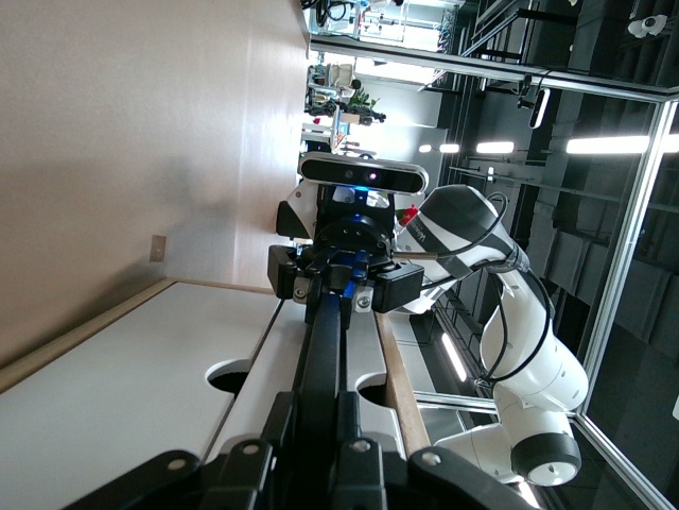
**Find the distance between the surface at x=185, y=107 and the camera. Round it.**
about 16 inches

**How far would I have to move to get from the surface at x=201, y=487 to the surface at x=120, y=44 in a straight line? Round it.**
about 11 inches

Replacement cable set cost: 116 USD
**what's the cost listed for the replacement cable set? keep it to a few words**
116 USD

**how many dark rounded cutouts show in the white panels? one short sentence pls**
There are two cutouts.

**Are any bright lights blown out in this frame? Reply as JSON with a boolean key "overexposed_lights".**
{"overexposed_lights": true}

**Camera distance of the bar at x=324, y=351? Round it.**
about 7 inches

**how much further is the surface at x=38, y=152 than the surface at x=201, y=487 from the cam
Round it.**
about 4 inches

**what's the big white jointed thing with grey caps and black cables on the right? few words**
a robot arm

